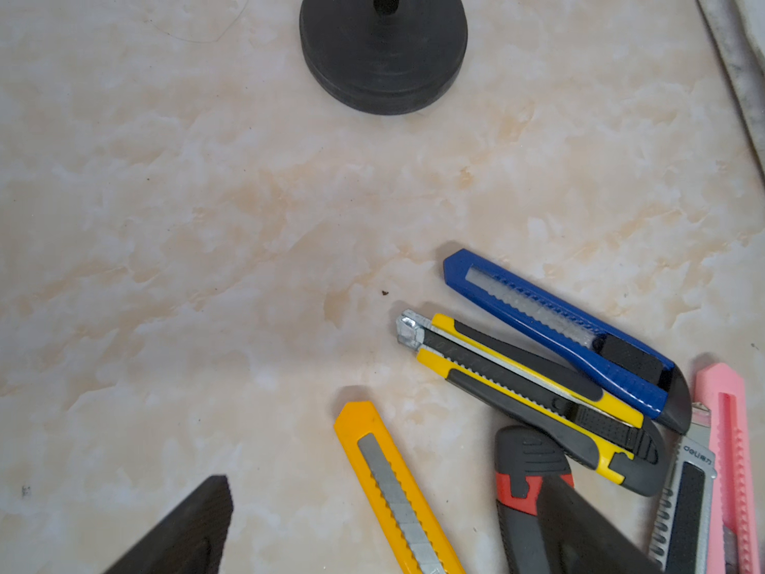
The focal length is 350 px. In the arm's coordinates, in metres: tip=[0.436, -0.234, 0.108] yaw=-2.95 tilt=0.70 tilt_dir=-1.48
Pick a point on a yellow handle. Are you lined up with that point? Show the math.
Yellow handle: pixel (357, 421)
Where the gripper would land if it went straight down: (372, 446)
Offset right in the picture ~ -0.008 m
Offset up in the picture ~ 0.012 m
Picture right, in the arm's axes = (cos(yaw), sin(yaw)) = (cos(-2.95), sin(-2.95)) = (-0.982, -0.190)
Picture up, in the arm's axes = (-sin(yaw), cos(yaw)) = (0.190, -0.982)
Move = offset right * picture right + offset up * picture up = -0.008 * (-0.982, -0.190) + 0.012 * (0.190, -0.982) = (0.010, -0.010) m
New position = tip + move = (0.436, -0.234) + (0.010, -0.010) = (0.446, -0.244) m
Length of the move = sqrt(0.010**2 + (-0.010)**2) = 0.014 m
Lined up (within 0.02 m)? 0.014 < 0.02, so yes
